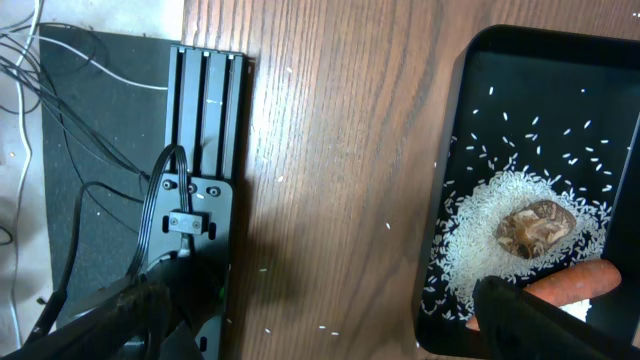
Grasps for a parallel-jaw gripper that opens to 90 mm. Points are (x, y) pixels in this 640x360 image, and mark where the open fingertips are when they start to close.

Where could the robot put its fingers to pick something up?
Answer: [[493, 195], [533, 266]]

